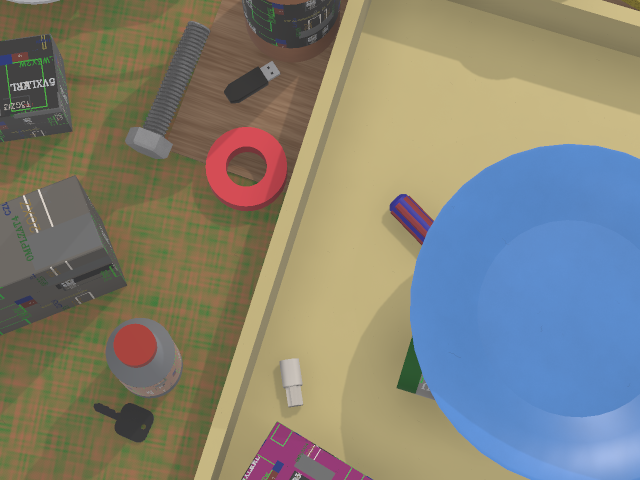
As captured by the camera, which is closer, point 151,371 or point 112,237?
point 151,371

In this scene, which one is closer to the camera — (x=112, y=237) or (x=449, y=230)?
(x=449, y=230)

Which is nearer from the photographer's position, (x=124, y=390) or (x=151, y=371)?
(x=151, y=371)

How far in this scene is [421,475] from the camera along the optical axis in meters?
1.49

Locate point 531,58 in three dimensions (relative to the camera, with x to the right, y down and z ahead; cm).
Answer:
(16.8, -14.4, 154.5)

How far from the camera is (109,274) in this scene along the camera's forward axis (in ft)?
4.76

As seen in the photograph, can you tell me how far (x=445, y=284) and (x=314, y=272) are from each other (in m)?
0.13

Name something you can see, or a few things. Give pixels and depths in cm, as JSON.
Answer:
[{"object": "plug", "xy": [251, 83], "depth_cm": 153.5}]

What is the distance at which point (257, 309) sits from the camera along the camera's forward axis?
1436mm

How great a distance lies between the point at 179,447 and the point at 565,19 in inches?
17.51

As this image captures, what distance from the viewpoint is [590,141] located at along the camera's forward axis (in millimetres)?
1532

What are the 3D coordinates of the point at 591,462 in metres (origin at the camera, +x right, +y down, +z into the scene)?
(0.197, 0.161, 1.413)

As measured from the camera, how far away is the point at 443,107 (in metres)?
1.54

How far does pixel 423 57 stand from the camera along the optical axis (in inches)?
60.87

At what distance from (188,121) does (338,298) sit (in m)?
0.18

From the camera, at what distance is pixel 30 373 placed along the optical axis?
1.51m

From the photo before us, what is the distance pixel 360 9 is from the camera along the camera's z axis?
147.9cm

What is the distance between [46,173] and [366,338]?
0.931ft
